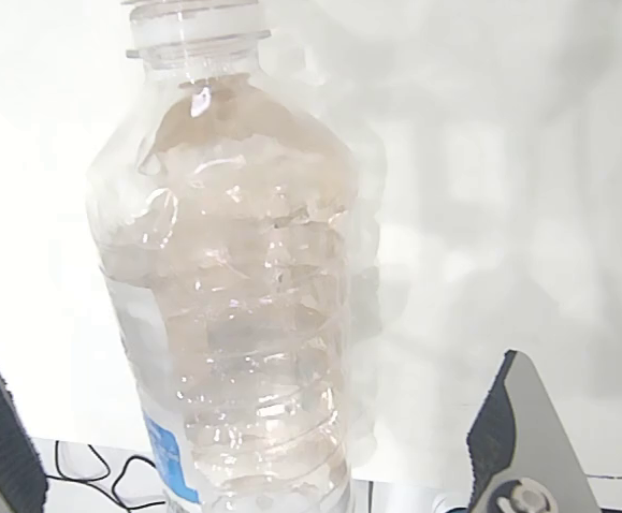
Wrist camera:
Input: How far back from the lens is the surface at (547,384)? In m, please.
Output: about 0.183 m
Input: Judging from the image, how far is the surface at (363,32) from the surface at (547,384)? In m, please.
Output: about 0.130 m
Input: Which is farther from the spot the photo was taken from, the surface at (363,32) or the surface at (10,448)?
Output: the surface at (363,32)
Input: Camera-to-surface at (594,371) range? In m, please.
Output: about 0.180 m
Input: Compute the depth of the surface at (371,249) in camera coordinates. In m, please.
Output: about 0.170 m
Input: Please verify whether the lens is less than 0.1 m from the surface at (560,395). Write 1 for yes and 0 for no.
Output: 0
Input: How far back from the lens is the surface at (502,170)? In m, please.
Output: about 0.156 m
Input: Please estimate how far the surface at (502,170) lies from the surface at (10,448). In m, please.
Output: about 0.145 m
